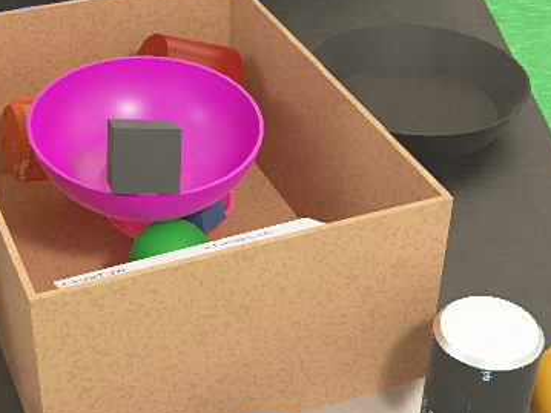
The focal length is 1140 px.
Depth reading at the block @ (x=143, y=157)? Answer in mm. Digits only. -> 834
Find the depth of the spot at pixel (x=315, y=181). Answer in mm. Digits only. -> 1000
Tell me if the bowl @ (x=145, y=94) is farther away than the can @ (x=479, y=384). Reply YES or NO. -> YES
From where this photo was taken, how far away is the spot at pixel (x=155, y=370)? Answer in mm. Digits only. -> 768
What distance separates the spot at pixel (x=105, y=46) from the camera? Answer in mm. Digits only. -> 1069
From the camera, how far is the spot at pixel (x=386, y=287)? Answer in mm. Digits only. -> 818
Out of the spot at pixel (x=401, y=381) and the spot at pixel (x=134, y=226), which one is the farther away? -> spot at pixel (x=134, y=226)
